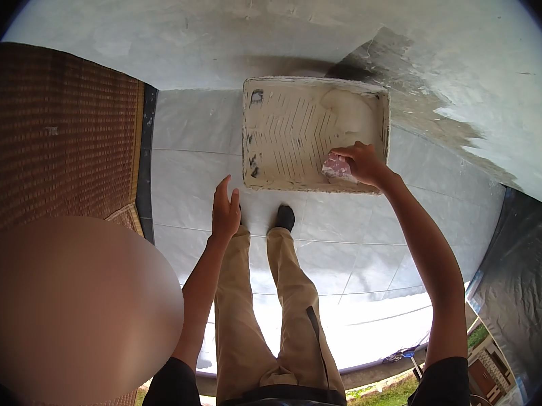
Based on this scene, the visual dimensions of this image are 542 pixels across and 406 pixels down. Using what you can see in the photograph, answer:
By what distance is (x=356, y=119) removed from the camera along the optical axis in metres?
0.482

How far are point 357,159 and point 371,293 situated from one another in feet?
4.174

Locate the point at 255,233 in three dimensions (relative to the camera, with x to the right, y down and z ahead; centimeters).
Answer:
(-7.9, 15.7, 106.3)

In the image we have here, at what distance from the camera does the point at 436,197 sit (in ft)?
3.460

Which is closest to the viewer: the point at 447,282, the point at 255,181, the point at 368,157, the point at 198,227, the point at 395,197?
the point at 447,282

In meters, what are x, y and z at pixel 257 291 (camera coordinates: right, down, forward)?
(-0.080, 0.528, 1.165)

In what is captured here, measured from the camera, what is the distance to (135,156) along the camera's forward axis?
890 mm

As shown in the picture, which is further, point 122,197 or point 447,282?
point 122,197

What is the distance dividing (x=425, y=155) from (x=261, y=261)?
1187mm

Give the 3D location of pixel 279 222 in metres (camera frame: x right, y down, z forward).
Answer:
(0.043, 0.097, 1.035)

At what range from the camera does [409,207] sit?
0.319 metres

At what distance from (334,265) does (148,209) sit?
1112mm

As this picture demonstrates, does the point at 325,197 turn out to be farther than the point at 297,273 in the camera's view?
Yes

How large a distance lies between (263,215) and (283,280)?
1.155 feet

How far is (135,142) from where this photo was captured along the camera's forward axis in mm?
865

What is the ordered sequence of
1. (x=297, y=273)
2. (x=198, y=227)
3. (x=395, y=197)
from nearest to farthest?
(x=395, y=197), (x=297, y=273), (x=198, y=227)

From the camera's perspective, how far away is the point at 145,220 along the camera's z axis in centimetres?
105.9

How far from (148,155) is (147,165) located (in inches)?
2.14

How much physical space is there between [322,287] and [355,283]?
239 millimetres

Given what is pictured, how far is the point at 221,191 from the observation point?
49.7 cm

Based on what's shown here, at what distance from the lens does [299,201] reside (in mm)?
1023

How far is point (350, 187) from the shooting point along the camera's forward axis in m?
0.489

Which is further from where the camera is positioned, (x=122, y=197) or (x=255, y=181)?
(x=122, y=197)
